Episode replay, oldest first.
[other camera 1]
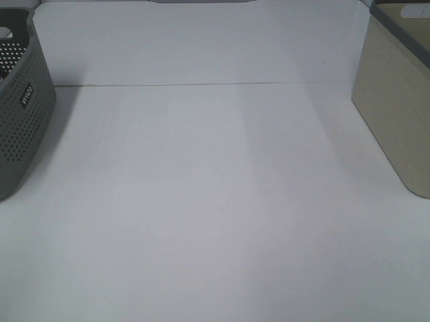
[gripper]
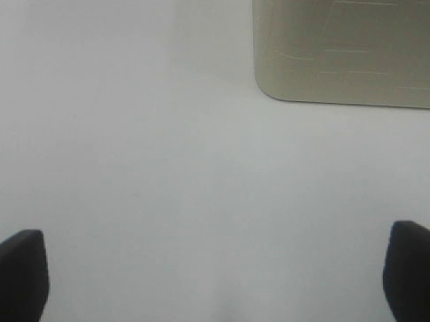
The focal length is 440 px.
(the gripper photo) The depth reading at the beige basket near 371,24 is 32.1 centimeters.
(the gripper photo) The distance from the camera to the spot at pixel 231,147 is 39.7 centimeters.
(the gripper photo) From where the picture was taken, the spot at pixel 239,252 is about 34.7 centimeters away.
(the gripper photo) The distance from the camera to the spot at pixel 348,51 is 34.9 centimeters.
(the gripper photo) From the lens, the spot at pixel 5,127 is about 40.2 centimeters away.
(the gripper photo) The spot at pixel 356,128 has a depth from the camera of 41.1 centimeters.
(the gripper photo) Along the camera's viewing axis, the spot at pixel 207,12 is 49.3 centimeters out.
